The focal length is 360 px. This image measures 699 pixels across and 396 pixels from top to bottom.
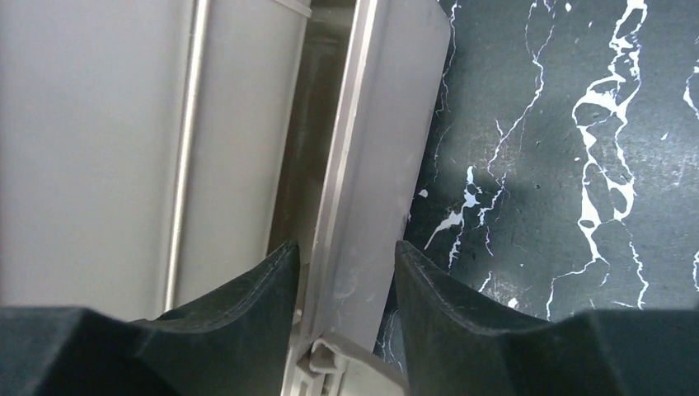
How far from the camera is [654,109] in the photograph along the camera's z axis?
0.604 feet

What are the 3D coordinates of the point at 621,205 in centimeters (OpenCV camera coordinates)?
(15.0, 0.2, 19.6)

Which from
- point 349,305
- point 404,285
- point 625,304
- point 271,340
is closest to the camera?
point 271,340

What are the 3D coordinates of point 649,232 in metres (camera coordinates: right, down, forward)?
(0.163, 0.017, 0.191)

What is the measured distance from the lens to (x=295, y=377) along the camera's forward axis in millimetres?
147

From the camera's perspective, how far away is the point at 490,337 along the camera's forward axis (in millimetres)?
50

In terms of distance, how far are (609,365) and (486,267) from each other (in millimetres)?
213

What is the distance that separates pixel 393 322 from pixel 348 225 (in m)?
0.15

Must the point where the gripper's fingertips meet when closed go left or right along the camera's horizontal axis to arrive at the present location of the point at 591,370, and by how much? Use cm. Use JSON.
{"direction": "right", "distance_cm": 2.6}

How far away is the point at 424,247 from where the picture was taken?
0.25 meters

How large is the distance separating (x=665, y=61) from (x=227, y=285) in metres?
0.23

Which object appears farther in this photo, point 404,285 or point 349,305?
point 349,305

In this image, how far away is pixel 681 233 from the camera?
186 millimetres

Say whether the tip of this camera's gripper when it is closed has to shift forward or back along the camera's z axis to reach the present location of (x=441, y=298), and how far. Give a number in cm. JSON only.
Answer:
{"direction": "back", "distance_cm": 6.4}

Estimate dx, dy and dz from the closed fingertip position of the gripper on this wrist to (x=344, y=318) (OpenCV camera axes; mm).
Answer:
(-1, 37, 22)

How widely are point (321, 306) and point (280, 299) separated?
0.04 meters

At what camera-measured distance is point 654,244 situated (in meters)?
0.19

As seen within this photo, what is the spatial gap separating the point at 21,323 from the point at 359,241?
135mm

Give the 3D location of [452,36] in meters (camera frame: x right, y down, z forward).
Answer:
(0.065, -0.104, 0.225)

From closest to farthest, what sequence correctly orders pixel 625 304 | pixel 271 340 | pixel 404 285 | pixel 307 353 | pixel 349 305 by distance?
pixel 271 340 → pixel 404 285 → pixel 307 353 → pixel 349 305 → pixel 625 304

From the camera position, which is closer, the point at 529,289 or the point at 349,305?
the point at 349,305

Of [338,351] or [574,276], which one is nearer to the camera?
[338,351]

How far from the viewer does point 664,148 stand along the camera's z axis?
0.18 metres

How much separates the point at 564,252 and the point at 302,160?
0.593ft

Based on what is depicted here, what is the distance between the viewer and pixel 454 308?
0.08 metres

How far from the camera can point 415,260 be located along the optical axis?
0.12 metres

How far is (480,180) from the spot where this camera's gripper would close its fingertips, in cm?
12.1
